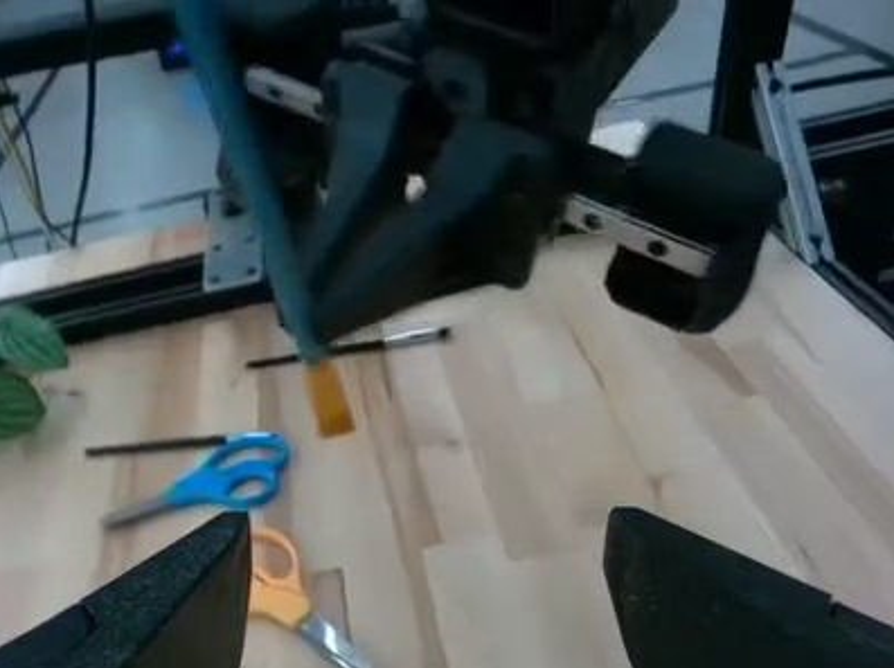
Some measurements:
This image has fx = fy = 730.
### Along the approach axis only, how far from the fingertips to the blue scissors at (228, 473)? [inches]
13 in.

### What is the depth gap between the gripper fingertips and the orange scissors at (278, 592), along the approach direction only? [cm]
I'd say 23 cm.

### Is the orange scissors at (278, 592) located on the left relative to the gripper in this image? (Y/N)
Y

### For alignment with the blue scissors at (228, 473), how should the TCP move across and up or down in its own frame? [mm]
The sideways and vertical offset from the gripper's axis to the blue scissors at (228, 473) is 95 mm left and 138 mm down.

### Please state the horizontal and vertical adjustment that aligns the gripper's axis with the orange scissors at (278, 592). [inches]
Move the gripper 2 in left and 7 in down.

